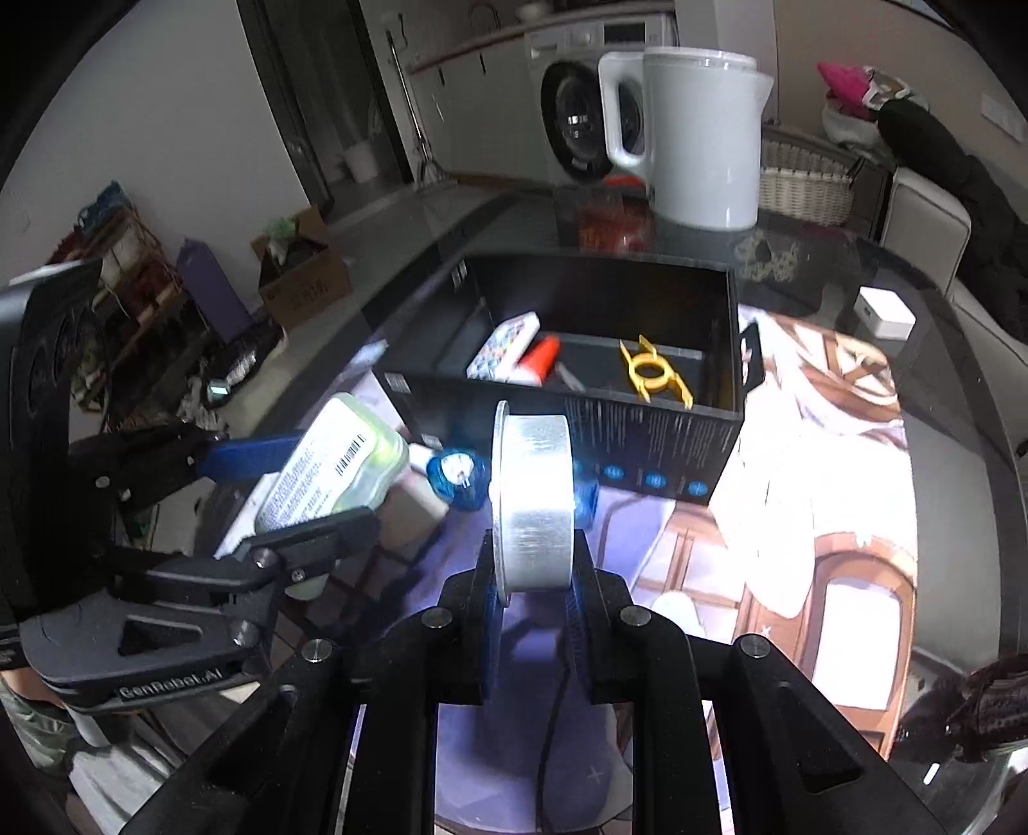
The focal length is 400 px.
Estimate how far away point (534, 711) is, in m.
0.144
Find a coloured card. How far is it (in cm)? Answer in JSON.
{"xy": [505, 347], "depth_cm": 25.1}
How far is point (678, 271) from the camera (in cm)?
20.0
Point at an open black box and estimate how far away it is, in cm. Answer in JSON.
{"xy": [655, 442], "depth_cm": 15.8}
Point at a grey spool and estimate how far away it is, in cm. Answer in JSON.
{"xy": [532, 501], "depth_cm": 9.0}
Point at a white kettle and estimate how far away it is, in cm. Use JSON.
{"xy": [694, 134], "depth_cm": 29.1}
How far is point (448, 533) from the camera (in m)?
0.203
